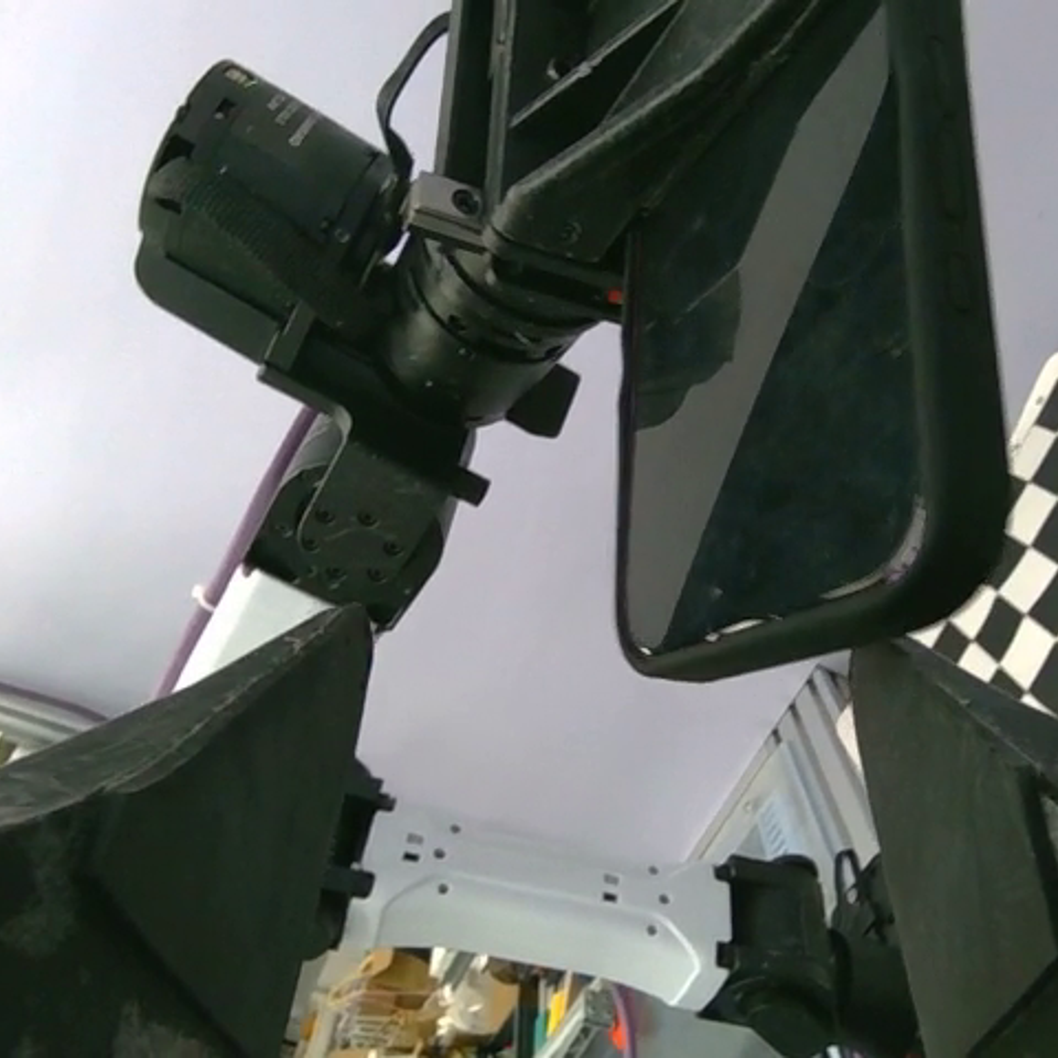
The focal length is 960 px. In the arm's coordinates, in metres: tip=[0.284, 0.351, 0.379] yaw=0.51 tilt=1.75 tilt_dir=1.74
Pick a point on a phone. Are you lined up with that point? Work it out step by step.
Phone: pixel (814, 430)
Going straight down, the gripper lands at: (633, 653)
Gap right in the picture ≈ 0.049 m
Gap up in the picture ≈ -0.014 m (measured parallel to the ground, though from here the point appears above the landing spot)
Picture right, in the arm's axes = (cos(yaw), sin(yaw)) = (cos(0.51), sin(0.51)) = (0.873, 0.488)
Picture up, in the arm's axes = (-sin(yaw), cos(yaw)) = (-0.488, 0.873)
Move = gap right × picture right + gap up × picture up = 0.049 × (0.873, 0.488) + (-0.014) × (-0.488, 0.873) = (0.050, 0.012) m
Target = tip + move = (0.284, 0.351) + (0.050, 0.012) = (0.334, 0.363) m
Length of the move = √(0.050² + 0.012²) = 0.051 m
Lined up (within 0.02 m)? 0.051 ≥ 0.02, so no
